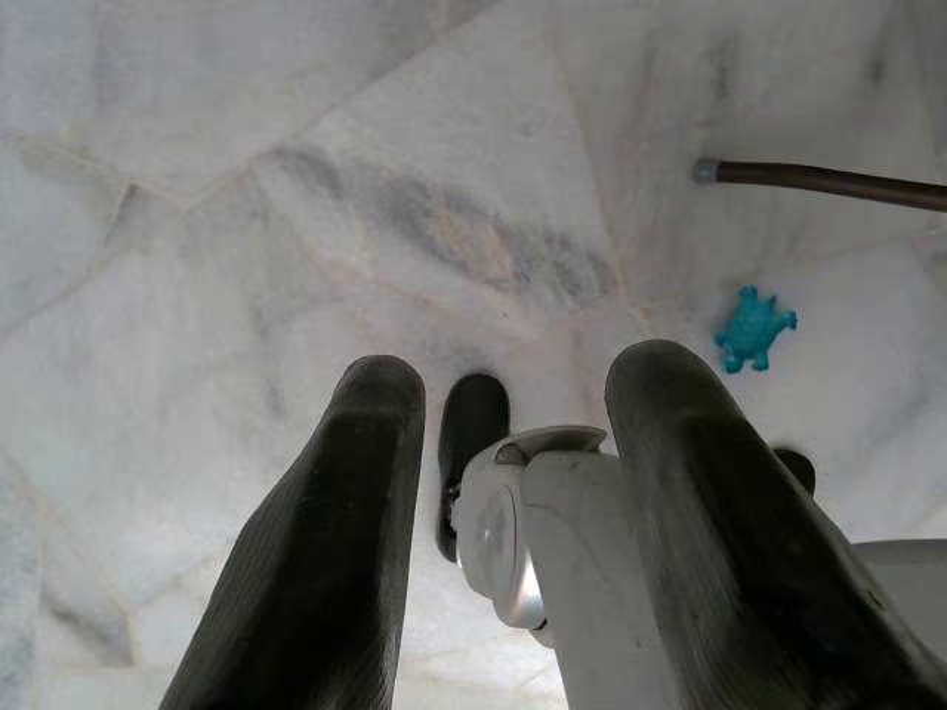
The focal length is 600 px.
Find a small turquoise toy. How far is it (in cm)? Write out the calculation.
Position in the image: (755, 326)
Opposite edges: (734, 372), (774, 296)
Apparent size = √((774 - 734)² + (372 - 296)²) = 86 px
Real size ≈ 9.3 cm
Distance = focal length × real size / apparent size = 600 × 9.3 / 86 = 64.9 cm
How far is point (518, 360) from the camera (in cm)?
64.1
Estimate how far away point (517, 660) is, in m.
0.65
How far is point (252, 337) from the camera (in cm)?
63.3
